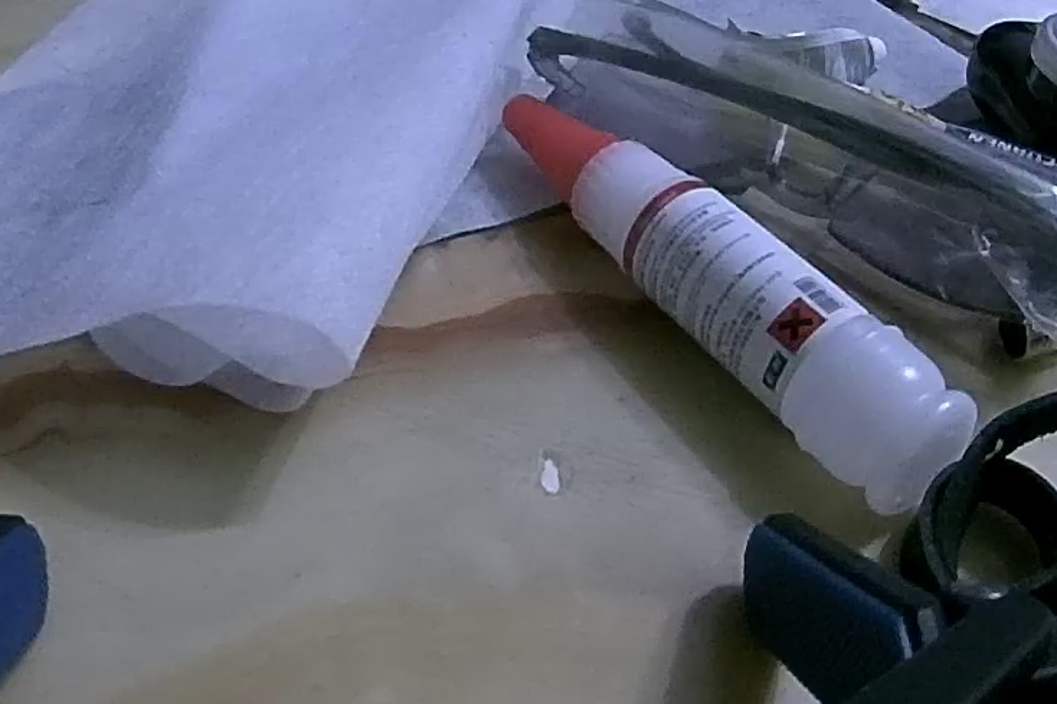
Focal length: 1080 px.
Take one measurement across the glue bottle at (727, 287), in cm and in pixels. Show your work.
Physical span ≈ 2.3 cm
Edge pixels: (685, 332), (776, 237)
Span in pixels = √((776 − 685)² + (332 − 237)²) = 132 px
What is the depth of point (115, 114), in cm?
25.7
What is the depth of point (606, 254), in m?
0.220
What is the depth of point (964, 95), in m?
0.274
